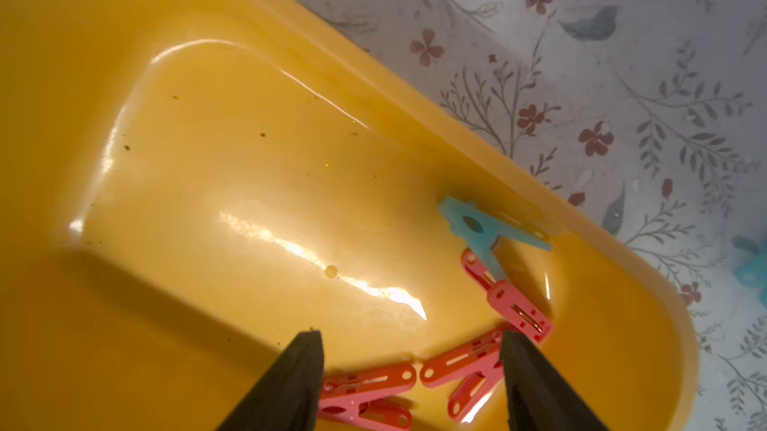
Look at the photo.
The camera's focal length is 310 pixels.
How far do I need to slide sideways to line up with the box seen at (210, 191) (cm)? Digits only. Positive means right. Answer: -9.1
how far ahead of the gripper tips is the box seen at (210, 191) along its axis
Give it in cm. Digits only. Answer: 5.8
